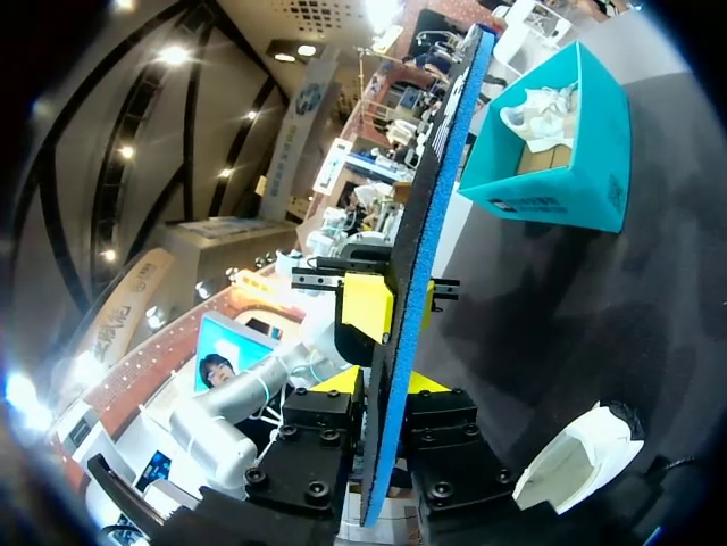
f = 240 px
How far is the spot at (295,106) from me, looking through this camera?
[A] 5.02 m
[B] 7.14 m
[A]
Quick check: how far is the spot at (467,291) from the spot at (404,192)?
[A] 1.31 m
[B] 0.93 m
[B]
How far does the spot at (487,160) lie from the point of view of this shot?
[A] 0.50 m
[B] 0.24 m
[A]
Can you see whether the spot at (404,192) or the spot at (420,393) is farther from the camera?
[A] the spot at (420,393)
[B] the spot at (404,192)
[B]
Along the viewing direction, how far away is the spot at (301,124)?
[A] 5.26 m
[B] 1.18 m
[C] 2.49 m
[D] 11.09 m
[A]
